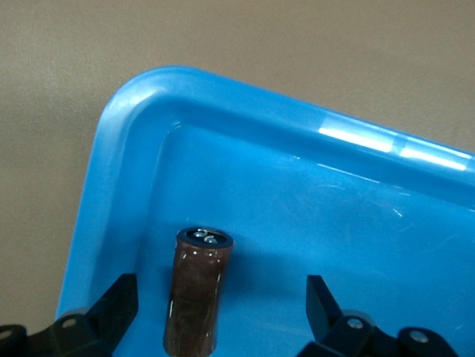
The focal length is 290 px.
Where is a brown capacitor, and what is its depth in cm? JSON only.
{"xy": [203, 248], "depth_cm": 13.7}
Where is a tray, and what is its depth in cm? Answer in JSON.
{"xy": [352, 201], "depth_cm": 16.1}
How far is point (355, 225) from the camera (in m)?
0.163
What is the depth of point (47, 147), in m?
0.157
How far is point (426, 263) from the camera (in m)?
0.167
